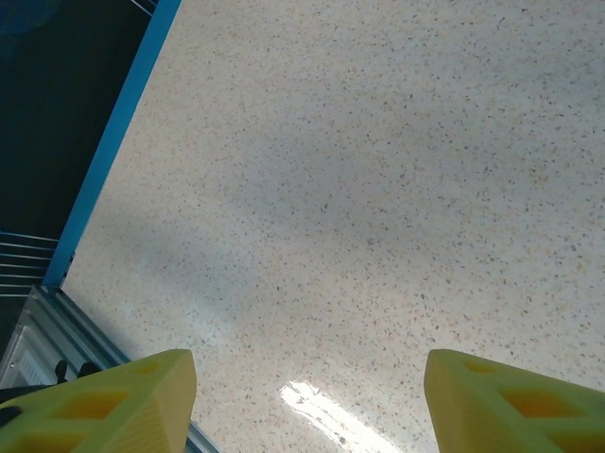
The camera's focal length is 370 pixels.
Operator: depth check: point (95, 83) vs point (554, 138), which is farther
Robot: Point (95, 83).
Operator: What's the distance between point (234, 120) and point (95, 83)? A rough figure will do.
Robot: 299 millimeters.
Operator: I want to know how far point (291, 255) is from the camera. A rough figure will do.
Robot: 411 millimeters.
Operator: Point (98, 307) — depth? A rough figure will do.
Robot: 554 millimeters.
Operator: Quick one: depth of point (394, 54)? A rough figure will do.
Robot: 393 millimeters.
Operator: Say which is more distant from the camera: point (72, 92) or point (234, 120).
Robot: Point (72, 92).
